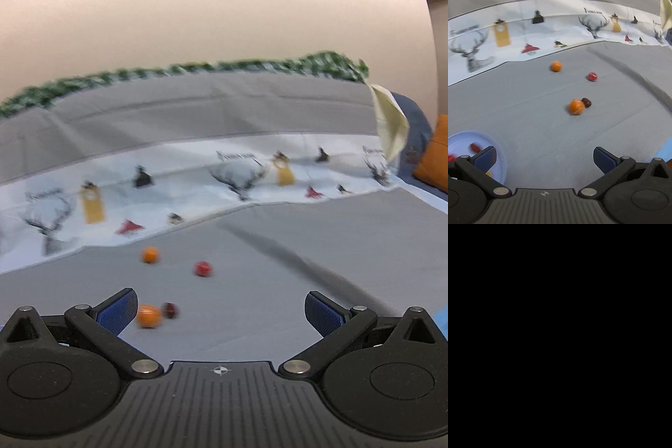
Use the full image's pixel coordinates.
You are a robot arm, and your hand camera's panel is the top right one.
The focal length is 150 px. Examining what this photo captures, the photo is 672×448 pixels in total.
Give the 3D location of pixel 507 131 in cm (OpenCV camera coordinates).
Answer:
(-12.9, 4.8, 35.0)

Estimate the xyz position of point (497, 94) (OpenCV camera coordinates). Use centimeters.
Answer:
(-19.0, -5.5, 42.6)

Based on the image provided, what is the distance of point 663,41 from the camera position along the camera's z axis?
85.7 cm

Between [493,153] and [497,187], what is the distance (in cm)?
7.1

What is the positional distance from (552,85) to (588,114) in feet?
0.482

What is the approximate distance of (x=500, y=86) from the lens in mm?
446

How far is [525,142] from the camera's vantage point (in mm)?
336

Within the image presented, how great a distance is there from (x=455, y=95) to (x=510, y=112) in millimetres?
223

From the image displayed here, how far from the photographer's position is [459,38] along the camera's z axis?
45.6 cm

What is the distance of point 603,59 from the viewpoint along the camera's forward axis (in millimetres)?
581

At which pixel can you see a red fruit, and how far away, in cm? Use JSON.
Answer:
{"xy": [591, 76], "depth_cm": 49.0}

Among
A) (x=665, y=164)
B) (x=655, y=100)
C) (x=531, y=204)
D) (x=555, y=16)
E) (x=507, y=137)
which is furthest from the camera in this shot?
(x=555, y=16)

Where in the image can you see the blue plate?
(499, 156)

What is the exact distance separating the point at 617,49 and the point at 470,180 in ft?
2.414

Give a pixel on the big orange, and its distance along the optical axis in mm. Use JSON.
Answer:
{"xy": [576, 107], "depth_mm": 383}

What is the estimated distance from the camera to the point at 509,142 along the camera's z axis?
0.331 metres

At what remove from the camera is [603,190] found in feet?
0.204

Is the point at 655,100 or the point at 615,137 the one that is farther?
the point at 655,100

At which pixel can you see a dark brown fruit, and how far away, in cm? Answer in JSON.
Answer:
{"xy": [587, 102], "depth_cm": 41.2}

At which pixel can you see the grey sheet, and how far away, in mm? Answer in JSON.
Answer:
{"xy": [530, 130], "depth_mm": 359}

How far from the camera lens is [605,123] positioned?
0.387 meters

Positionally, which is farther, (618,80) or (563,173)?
(618,80)
